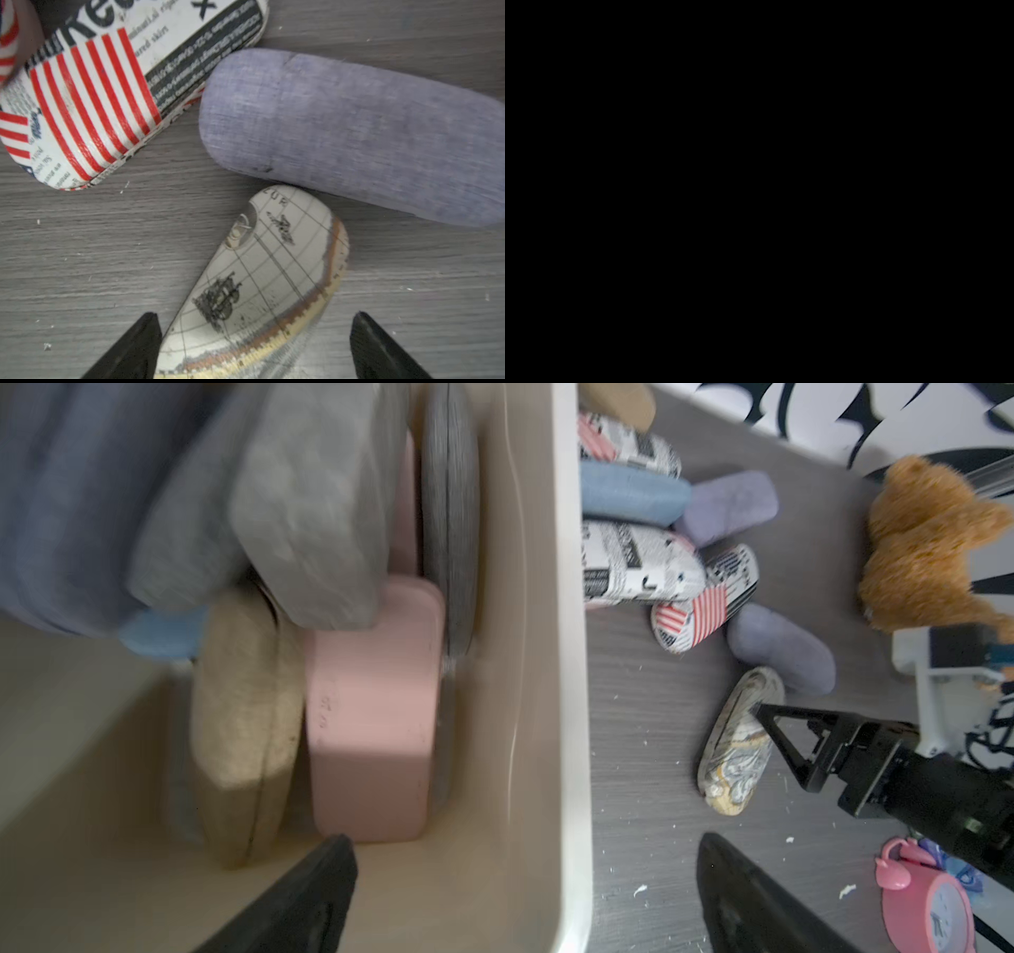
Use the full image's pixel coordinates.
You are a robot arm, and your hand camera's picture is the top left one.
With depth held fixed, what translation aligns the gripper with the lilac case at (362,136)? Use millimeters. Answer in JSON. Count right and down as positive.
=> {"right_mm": 46, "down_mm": -55}
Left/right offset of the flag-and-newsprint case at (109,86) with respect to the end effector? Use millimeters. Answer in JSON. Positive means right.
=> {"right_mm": -76}
